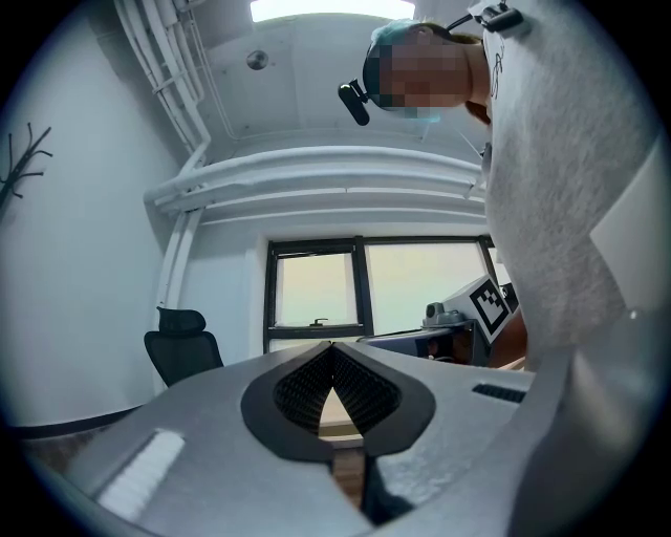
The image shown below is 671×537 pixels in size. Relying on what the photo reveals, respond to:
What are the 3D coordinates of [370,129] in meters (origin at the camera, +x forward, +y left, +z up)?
(1.672, -0.483, 1.790)

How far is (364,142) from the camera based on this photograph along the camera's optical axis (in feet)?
5.404

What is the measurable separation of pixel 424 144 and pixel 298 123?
170.0 cm

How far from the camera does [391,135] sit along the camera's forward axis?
167.5cm

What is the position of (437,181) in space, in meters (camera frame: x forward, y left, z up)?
(1.119, -0.884, 0.720)

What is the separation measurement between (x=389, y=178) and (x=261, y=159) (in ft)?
3.115

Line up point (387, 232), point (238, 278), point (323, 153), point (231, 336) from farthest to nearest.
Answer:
point (387, 232)
point (238, 278)
point (231, 336)
point (323, 153)

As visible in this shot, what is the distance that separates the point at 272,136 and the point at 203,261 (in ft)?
5.479

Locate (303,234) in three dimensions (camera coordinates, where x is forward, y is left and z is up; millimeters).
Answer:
(1511, 292, 312)

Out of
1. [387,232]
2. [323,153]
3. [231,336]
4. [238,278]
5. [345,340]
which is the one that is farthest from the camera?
[387,232]

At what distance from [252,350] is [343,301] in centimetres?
88.9

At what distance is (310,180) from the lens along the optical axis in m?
1.118

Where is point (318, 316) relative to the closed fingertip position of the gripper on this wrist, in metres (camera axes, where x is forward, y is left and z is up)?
(1.337, 0.152, -0.412)

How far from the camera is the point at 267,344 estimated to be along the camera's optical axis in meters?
1.298

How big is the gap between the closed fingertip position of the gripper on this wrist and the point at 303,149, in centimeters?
117.6

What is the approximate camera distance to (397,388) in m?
0.057

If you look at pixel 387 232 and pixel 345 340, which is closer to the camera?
pixel 345 340

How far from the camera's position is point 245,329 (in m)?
1.073

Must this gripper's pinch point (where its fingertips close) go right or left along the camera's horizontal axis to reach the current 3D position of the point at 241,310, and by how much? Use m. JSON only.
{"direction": "left", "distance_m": 0.724}

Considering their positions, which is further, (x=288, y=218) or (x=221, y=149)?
(x=221, y=149)

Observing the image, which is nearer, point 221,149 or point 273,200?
point 273,200

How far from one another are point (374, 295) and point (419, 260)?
646mm

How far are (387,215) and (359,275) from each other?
61.6 centimetres

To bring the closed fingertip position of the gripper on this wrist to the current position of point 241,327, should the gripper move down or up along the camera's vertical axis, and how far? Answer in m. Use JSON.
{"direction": "down", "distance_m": 0.416}

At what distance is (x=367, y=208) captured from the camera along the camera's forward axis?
1.414 meters

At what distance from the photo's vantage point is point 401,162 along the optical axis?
955 millimetres

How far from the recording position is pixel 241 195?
45.02 inches
